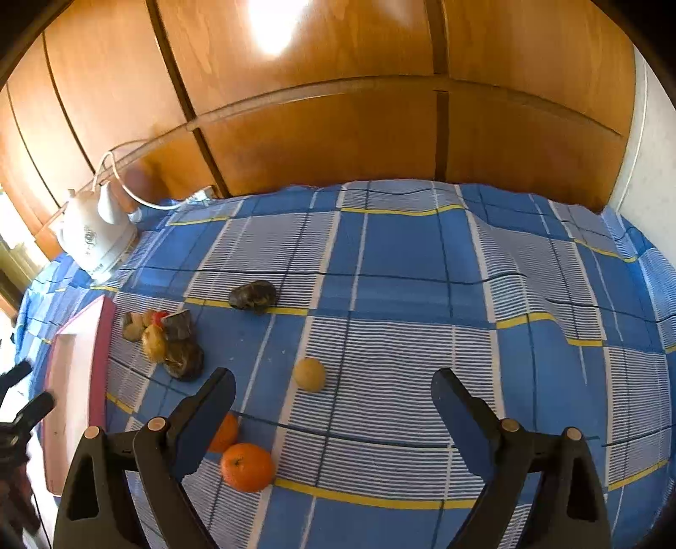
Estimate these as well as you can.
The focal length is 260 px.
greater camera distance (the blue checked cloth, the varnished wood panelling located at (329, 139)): The varnished wood panelling.
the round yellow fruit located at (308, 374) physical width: 26 mm.
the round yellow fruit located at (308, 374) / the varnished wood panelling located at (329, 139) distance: 326 mm.
